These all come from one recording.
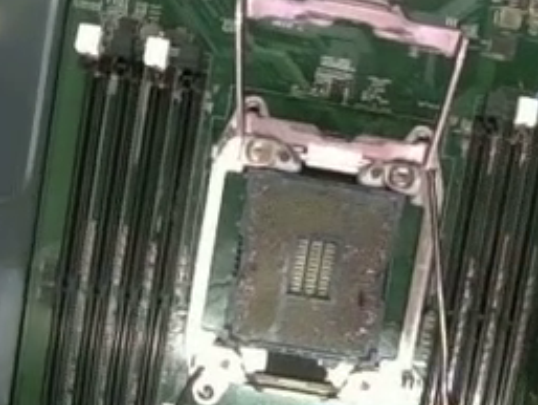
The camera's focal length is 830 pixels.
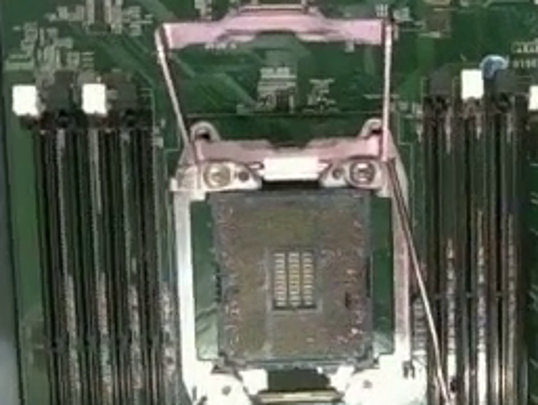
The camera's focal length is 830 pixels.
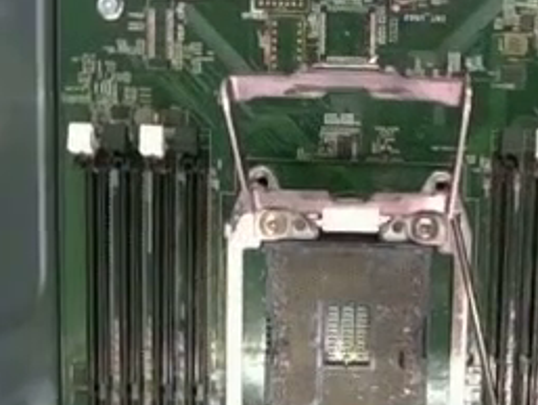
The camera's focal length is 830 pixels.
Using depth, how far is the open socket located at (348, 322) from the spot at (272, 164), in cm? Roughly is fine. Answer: 5
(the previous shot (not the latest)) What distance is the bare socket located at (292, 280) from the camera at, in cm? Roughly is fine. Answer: 27
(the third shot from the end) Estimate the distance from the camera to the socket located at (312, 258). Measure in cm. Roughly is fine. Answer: 27
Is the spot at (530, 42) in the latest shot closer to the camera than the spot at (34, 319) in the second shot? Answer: yes
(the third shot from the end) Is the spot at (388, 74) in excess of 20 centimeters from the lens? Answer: yes
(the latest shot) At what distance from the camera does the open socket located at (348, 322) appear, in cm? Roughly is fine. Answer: 26
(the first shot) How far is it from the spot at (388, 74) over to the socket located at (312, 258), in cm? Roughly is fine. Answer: 7
